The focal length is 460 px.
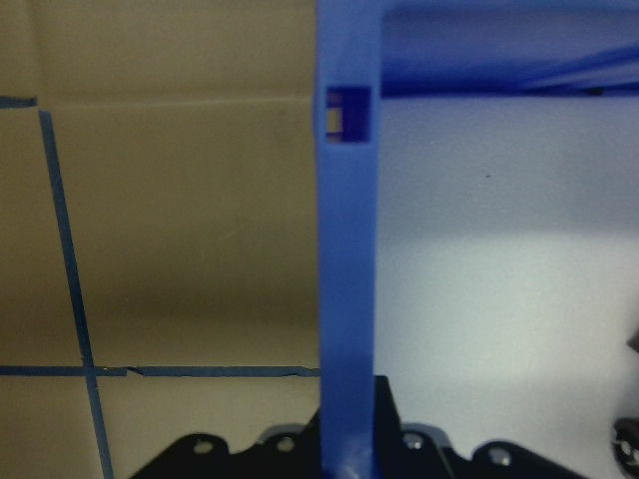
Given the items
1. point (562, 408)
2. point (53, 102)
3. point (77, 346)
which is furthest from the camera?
point (77, 346)

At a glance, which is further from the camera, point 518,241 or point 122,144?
point 122,144

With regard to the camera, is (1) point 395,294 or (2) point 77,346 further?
(2) point 77,346

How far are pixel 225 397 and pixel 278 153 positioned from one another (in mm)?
224

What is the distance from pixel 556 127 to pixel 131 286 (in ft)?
1.122

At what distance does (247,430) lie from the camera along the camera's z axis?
424mm

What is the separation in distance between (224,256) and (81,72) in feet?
0.592

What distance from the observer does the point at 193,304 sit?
1.305 feet

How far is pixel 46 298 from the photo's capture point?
1.324 ft

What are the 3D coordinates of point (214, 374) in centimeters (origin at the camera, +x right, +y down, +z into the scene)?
(-9.8, 12.2, 41.3)

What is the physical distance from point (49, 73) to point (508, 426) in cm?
40.5

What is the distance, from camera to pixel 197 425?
426 mm

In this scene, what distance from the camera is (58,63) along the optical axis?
35.6 cm

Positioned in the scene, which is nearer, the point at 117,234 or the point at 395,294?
the point at 395,294

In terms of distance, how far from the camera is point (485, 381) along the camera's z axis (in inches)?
9.69

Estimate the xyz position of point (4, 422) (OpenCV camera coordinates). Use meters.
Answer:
(-0.304, 0.175, 0.436)

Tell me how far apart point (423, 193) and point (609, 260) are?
100 millimetres

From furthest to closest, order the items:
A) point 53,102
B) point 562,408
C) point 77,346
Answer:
point 77,346
point 53,102
point 562,408

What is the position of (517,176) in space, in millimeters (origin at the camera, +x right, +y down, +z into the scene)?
(92, -30, 218)

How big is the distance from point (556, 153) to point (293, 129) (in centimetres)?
20.1

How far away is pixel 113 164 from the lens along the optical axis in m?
0.372

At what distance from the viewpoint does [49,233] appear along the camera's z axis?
38.9 centimetres

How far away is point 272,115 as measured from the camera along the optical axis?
35.7 centimetres
